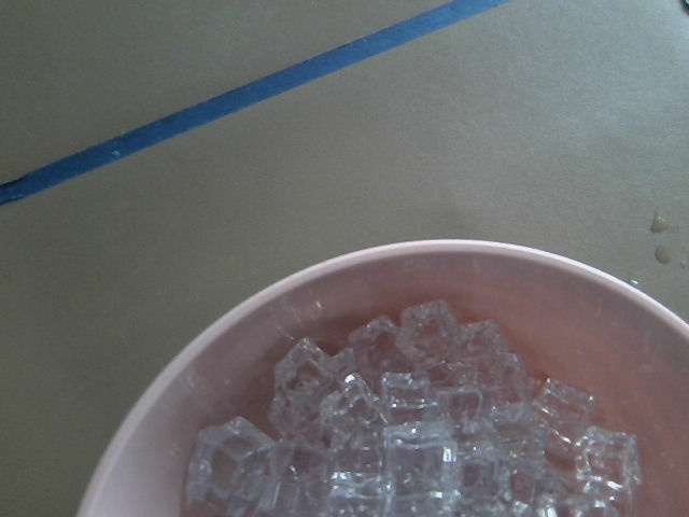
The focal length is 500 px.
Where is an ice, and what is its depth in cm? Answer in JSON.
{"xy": [563, 406], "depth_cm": 19.2}
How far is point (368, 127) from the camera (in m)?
0.239
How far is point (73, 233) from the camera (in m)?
0.229
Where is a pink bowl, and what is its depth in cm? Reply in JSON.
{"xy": [582, 329], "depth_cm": 16.2}
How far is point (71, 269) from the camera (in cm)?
22.8
